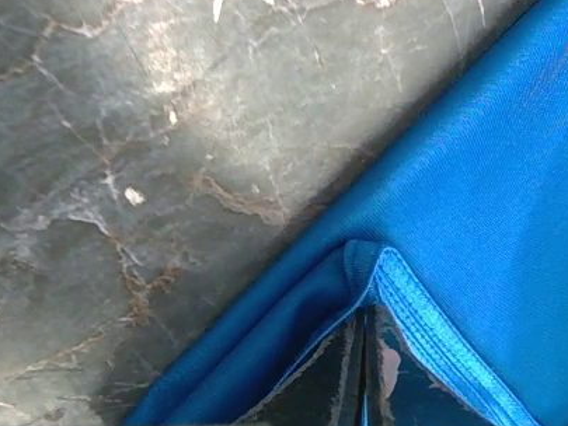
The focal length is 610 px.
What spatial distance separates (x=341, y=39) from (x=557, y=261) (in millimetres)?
110

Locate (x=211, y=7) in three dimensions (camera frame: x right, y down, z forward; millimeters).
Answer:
(-11, -33, 102)

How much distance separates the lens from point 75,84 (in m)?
0.099

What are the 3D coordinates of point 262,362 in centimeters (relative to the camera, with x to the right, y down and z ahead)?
(-0.4, 3.3, 13.5)

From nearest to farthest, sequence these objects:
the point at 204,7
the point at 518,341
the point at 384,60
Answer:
the point at 204,7
the point at 384,60
the point at 518,341

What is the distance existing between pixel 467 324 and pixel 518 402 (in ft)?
0.199

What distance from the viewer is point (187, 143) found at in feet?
0.366

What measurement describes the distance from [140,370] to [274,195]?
0.151ft

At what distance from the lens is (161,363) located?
13.2cm

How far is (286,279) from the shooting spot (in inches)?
5.29

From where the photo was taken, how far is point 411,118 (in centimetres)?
13.3

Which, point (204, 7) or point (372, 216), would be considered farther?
point (372, 216)

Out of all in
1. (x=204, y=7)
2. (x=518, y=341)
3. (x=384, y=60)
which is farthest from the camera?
(x=518, y=341)

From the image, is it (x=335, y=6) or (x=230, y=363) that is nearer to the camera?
(x=335, y=6)

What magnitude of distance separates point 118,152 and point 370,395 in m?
0.058

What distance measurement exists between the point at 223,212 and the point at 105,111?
0.030 meters

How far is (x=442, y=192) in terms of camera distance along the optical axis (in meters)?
0.144

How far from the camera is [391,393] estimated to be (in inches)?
3.40

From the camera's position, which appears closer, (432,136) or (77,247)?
(77,247)

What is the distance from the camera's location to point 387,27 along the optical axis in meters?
0.119

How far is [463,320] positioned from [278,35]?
0.341 feet

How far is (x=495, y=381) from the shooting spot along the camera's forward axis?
19.4cm

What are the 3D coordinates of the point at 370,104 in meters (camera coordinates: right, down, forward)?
(0.018, -0.022, 0.126)
